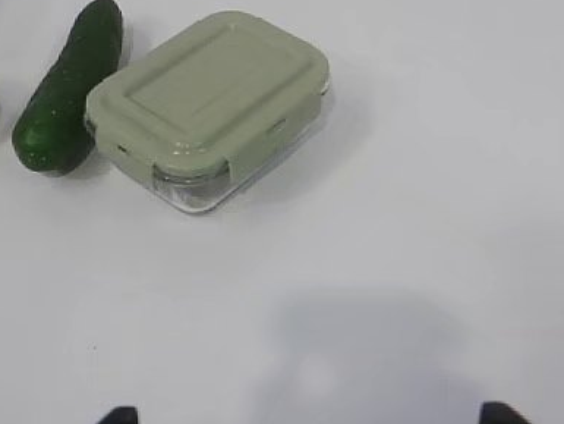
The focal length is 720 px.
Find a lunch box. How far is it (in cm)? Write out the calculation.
Position in the image: (210, 101)
Edges: (121, 169), (308, 44)
Apparent size = √((308 − 121)² + (169 − 44)²) = 225 px
True size ≈ 14.1 cm
Distance from the camera = focal length × true size ÷ apparent size = 720 × 14.1 ÷ 225 = 45.1 cm
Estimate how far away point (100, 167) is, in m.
0.471
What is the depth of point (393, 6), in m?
0.579
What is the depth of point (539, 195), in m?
0.465
